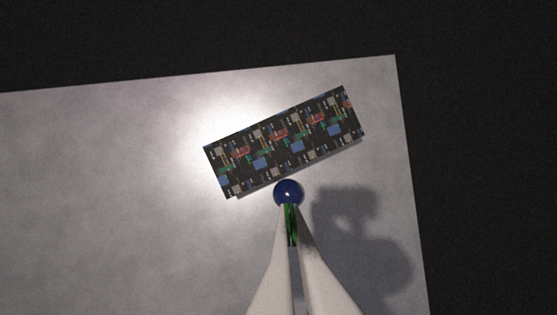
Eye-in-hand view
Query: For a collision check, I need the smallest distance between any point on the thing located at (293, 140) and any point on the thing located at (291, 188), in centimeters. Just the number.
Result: 1.5
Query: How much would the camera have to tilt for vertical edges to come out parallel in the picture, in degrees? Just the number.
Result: 85
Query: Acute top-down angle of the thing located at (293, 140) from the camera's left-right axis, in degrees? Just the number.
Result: 25
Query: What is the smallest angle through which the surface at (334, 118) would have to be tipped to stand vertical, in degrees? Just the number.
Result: 90
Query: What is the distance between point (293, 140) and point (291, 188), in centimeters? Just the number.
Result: 8.5
